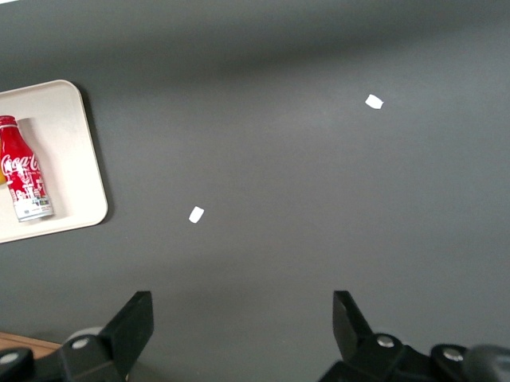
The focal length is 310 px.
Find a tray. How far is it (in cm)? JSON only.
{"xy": [49, 111], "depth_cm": 56.0}
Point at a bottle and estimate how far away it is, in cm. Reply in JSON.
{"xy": [20, 166], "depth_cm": 53.0}
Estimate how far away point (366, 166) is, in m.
0.552
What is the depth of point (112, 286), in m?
0.578
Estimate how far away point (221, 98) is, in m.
0.552
